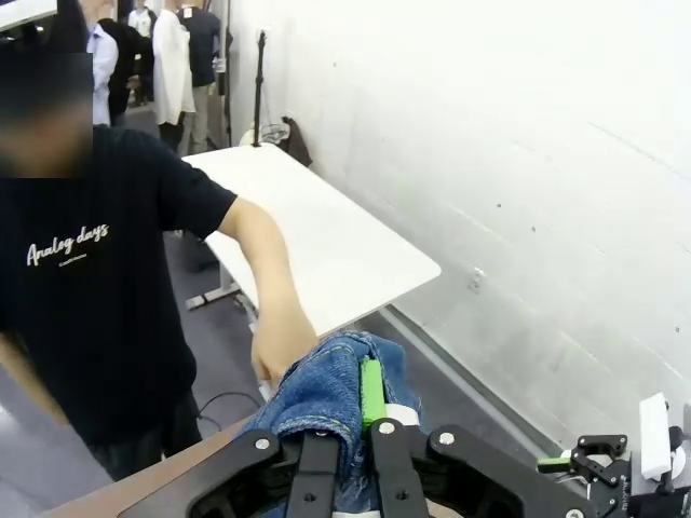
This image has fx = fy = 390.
Now find how far the denim at pixel column 325, row 378 is from point column 654, row 77.
1.40 m
Could you work out the distance between point column 421, row 329 and point column 603, row 309?
1.06 m
Depth of point column 233, row 93 minus depth of the denim at pixel column 325, row 378?
3.04 m
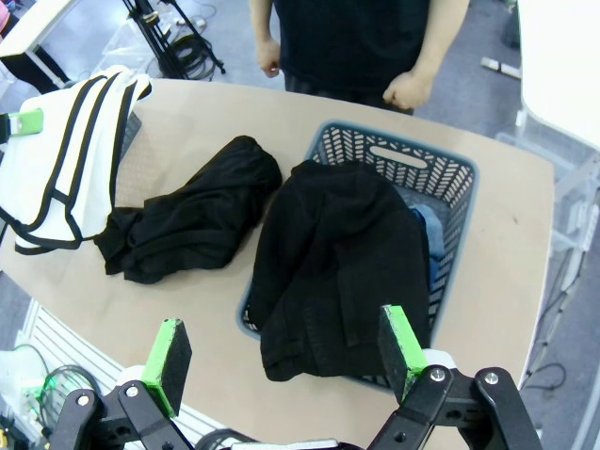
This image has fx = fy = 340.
Now find how far point column 283, row 379 is from the filled basket at pixel column 394, row 164.
0.33 m
Could you work out the distance between point column 141, row 135 and point column 483, row 267?
0.71 m
